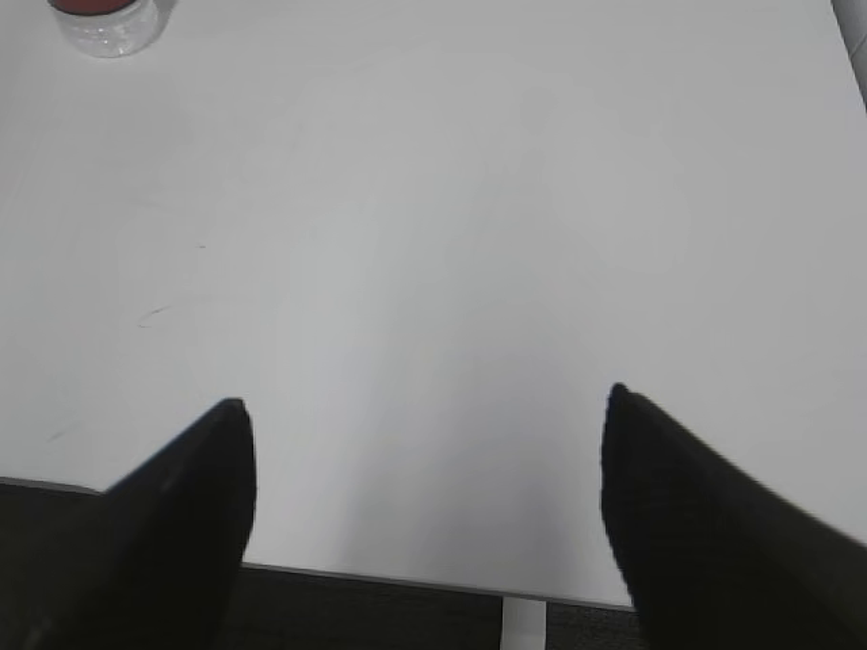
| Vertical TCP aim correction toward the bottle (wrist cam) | up |
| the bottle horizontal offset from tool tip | 193mm to the left |
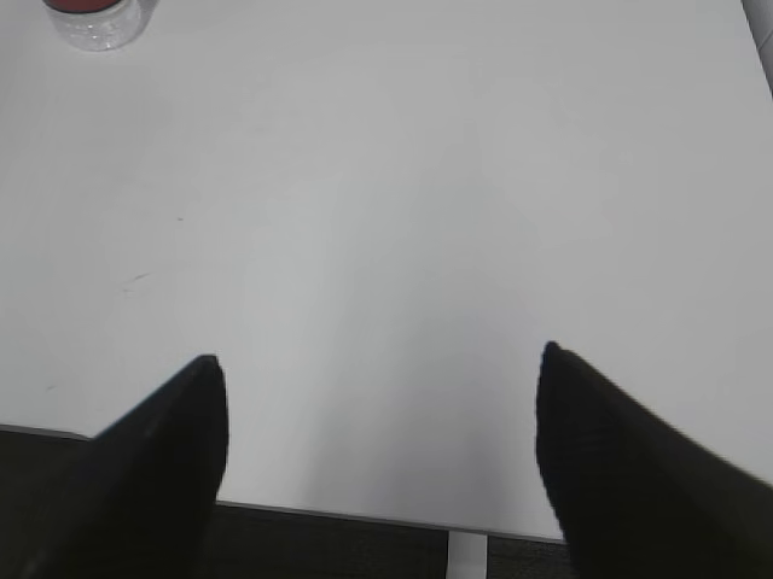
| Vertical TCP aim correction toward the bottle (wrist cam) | up |
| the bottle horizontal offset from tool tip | 195mm to the left |
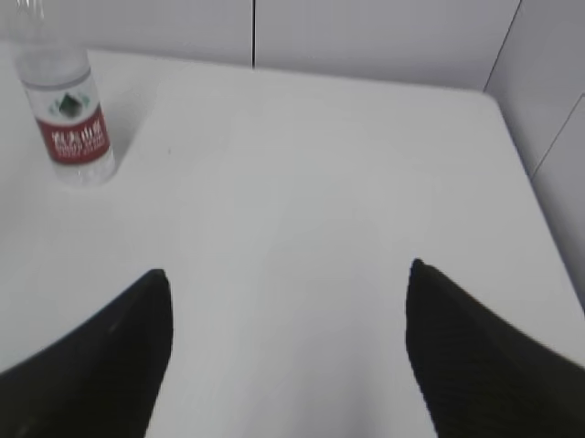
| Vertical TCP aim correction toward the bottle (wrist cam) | up |
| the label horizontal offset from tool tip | 201mm to the left |
